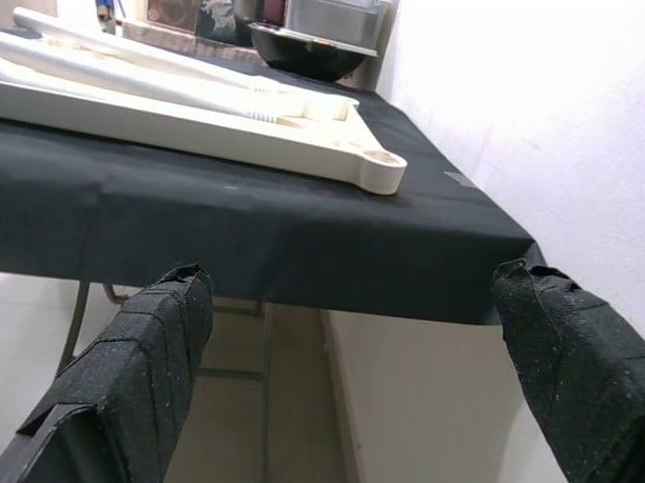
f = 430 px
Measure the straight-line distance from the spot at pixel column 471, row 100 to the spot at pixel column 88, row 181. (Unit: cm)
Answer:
51.7 centimeters
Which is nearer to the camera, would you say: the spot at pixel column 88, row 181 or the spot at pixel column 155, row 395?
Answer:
the spot at pixel column 155, row 395
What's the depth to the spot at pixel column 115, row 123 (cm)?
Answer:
41.8 centimeters
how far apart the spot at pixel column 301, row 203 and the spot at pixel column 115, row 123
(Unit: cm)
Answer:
20.7 centimeters
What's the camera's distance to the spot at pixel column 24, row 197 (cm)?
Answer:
33.9 centimeters
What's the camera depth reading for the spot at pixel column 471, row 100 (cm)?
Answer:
61.9 centimeters
